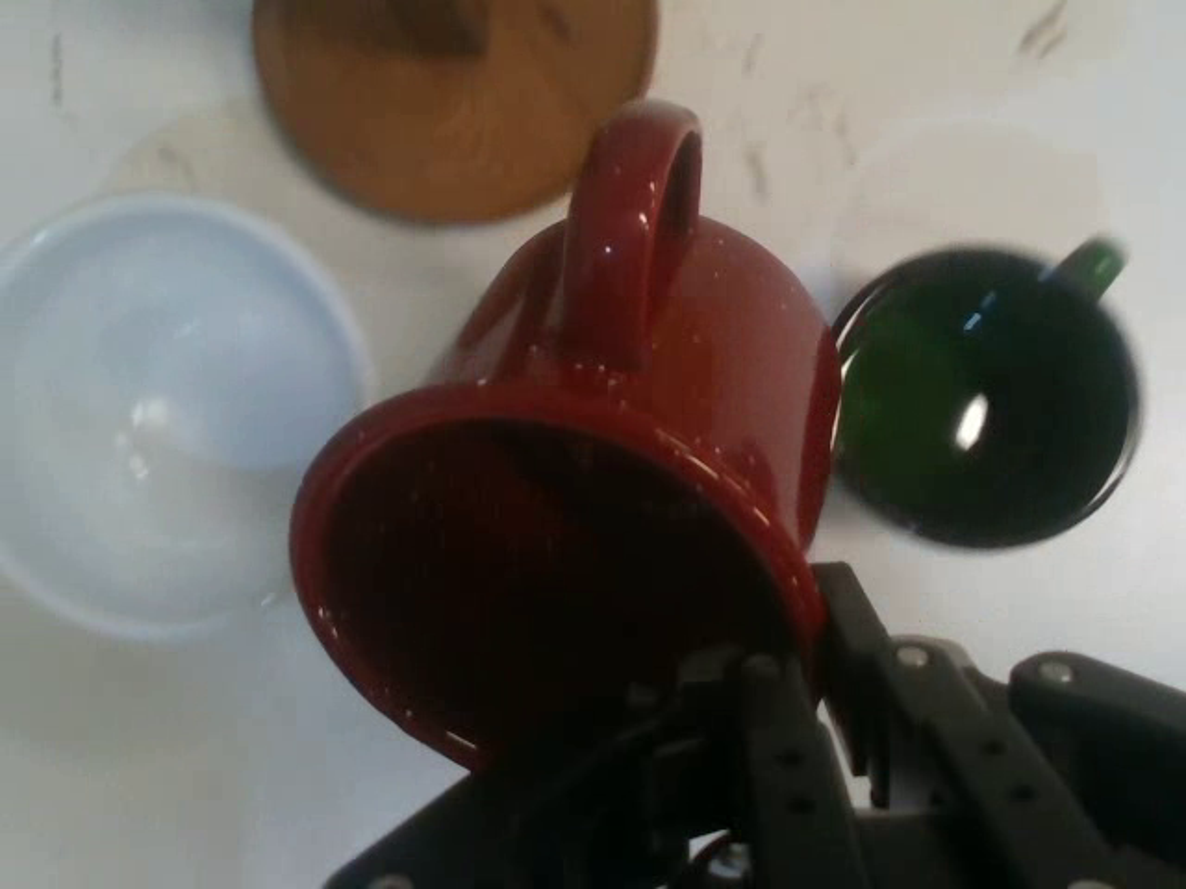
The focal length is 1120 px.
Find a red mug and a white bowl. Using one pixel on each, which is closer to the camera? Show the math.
Red mug: at (579, 513), depth ≈ 23.2 cm
White bowl: at (182, 362), depth ≈ 41.8 cm
Depths: 23.2 < 41.8
Closer to the camera: red mug
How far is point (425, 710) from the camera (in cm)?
19.7
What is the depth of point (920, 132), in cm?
40.2
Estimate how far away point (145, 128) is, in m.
0.425
